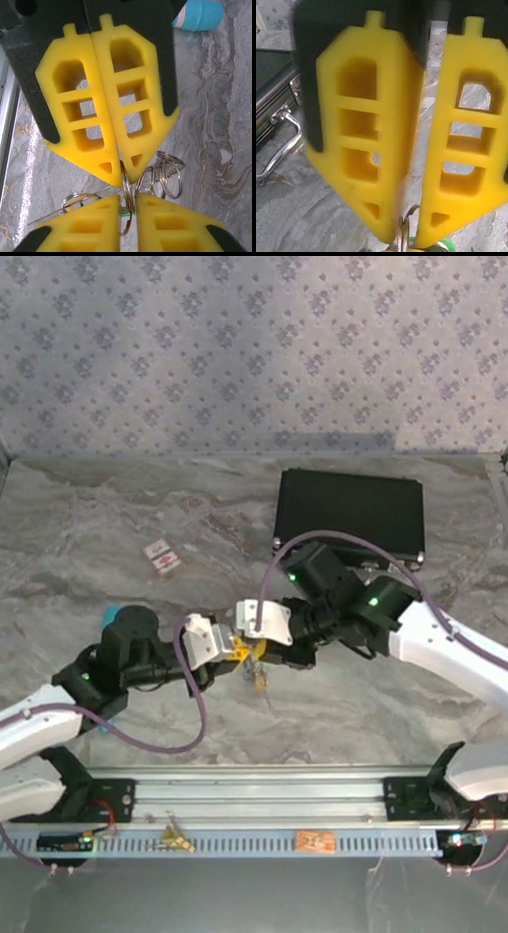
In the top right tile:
Q1. The spot at (278, 197) is how far from the camera?
A1. Estimated at 357 millimeters.

Q2. distance the spot at (286, 97) and the spot at (310, 107)
A2. Roughly 375 millimeters in a straight line.

Q3. Distance from the spot at (370, 85) to the spot at (339, 141)?
A3. roughly 17 millimeters

